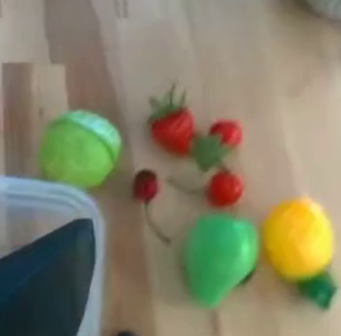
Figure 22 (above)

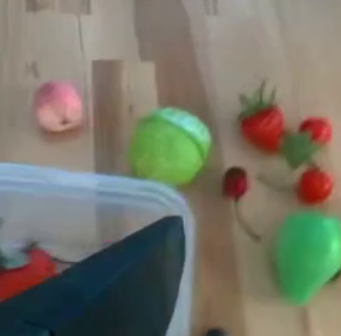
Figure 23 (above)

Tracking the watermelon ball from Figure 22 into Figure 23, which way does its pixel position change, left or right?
right
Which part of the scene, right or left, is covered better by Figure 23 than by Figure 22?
left
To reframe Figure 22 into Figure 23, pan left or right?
left
